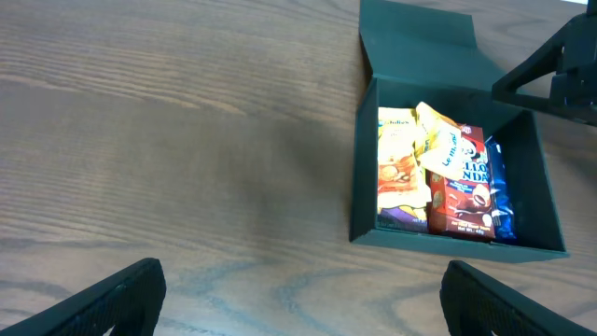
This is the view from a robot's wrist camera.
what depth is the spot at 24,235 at Approximately 32.1 centimeters.
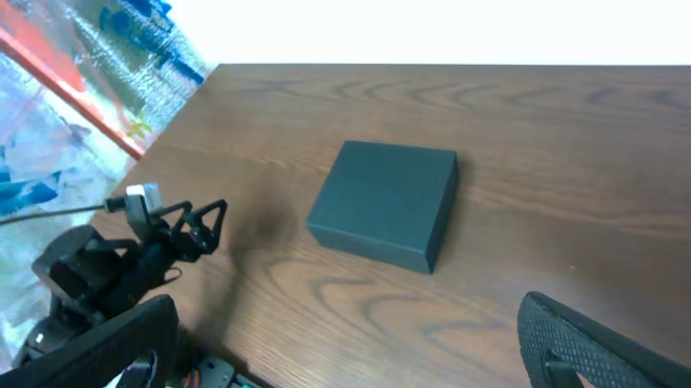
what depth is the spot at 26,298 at Approximately 86.6 centimeters.
